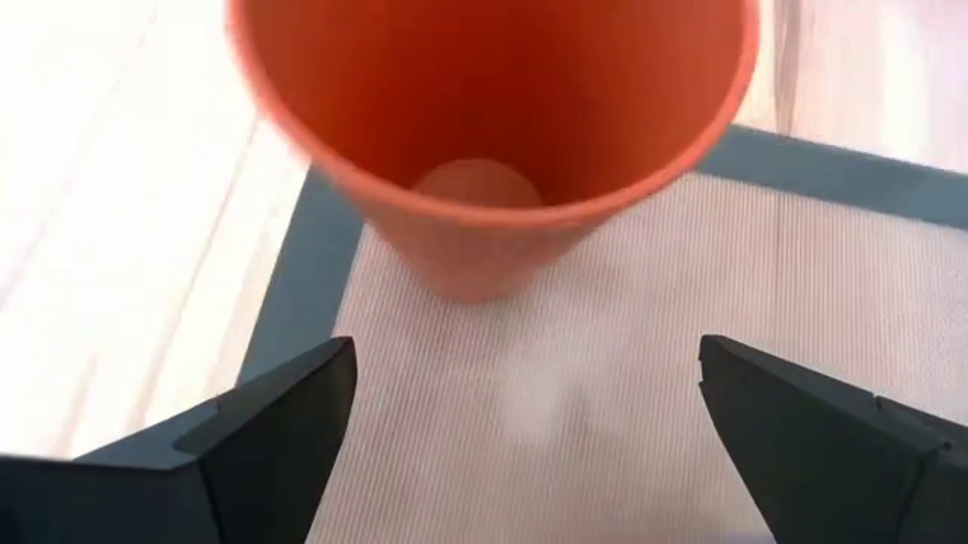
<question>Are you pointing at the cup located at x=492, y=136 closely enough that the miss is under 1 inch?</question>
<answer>no</answer>
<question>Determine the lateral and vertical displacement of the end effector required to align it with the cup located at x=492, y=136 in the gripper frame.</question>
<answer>9 millimetres to the left and 44 millimetres up</answer>
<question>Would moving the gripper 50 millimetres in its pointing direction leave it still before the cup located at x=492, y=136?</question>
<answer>yes</answer>
